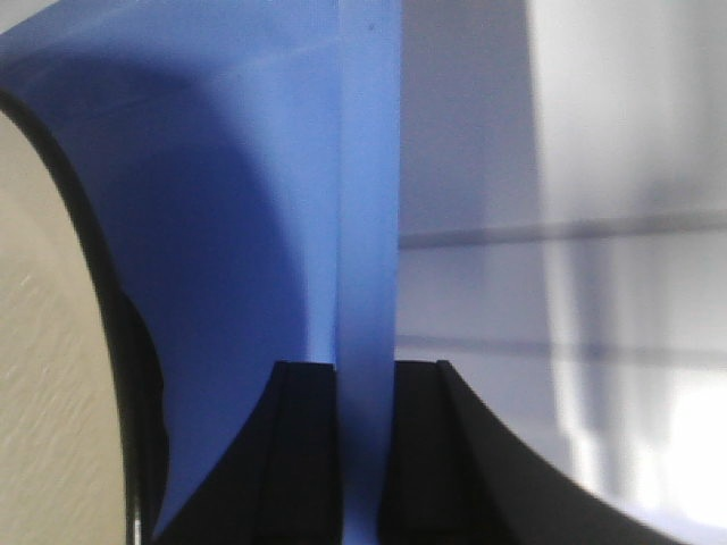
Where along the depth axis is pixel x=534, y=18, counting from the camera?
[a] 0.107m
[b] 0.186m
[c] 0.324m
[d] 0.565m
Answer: b
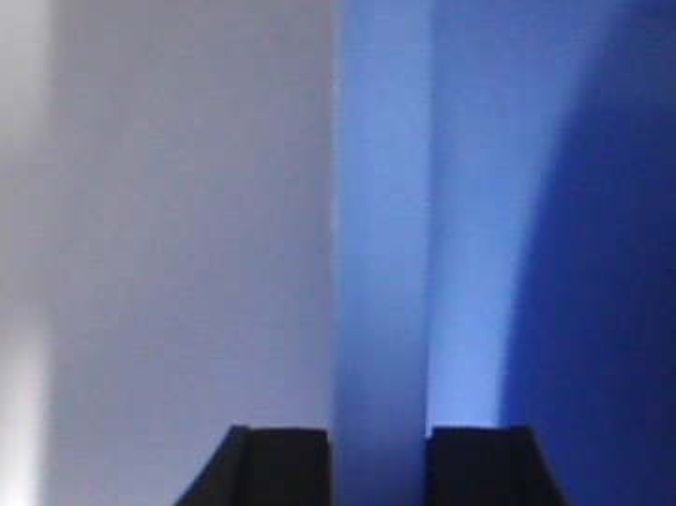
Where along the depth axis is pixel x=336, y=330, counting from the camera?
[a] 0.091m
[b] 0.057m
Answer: a
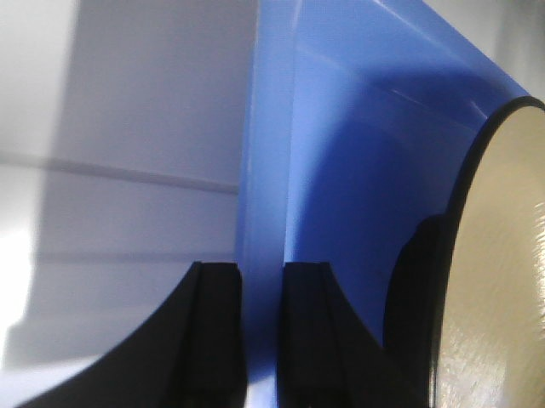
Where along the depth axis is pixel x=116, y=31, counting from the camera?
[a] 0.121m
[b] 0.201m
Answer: b
